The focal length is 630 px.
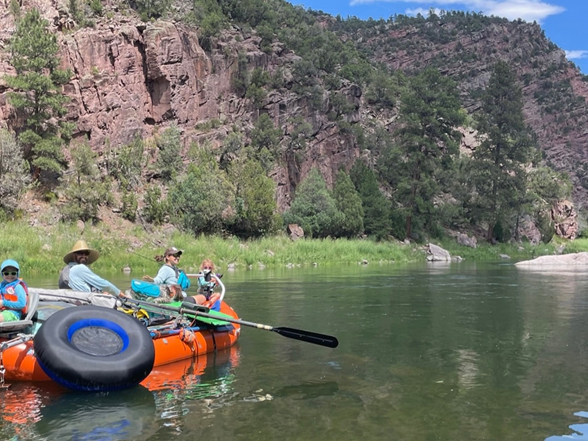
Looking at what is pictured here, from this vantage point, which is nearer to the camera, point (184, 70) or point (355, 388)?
point (355, 388)

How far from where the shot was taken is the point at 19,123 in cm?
4220

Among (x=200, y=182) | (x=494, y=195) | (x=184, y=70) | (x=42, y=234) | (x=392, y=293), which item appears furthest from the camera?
(x=494, y=195)

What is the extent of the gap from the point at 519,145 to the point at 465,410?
60.2 meters

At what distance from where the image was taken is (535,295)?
20.0 meters

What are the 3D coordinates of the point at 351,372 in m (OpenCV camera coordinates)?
(0.82, 2.19, 9.17)

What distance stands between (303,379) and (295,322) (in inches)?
193

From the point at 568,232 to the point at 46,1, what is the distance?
5903cm

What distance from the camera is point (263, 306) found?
16269 mm

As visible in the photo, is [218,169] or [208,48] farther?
[208,48]

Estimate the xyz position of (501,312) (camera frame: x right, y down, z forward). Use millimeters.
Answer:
(5041, 2240, 15819)

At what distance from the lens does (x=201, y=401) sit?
7542mm

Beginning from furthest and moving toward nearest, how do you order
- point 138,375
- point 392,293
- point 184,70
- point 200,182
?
1. point 184,70
2. point 200,182
3. point 392,293
4. point 138,375

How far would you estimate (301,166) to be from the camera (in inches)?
2253

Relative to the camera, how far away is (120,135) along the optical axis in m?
47.2

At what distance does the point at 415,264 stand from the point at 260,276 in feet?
55.2

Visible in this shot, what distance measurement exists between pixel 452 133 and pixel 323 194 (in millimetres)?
19678

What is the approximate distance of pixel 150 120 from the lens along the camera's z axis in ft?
166

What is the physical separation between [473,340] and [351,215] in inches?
1477

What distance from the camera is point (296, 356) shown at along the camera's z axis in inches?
407

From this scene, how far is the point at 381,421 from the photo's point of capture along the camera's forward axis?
688cm

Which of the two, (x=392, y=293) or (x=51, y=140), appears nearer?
(x=392, y=293)

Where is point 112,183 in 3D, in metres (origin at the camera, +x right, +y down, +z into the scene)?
(-12.79, -2.62, 43.71)
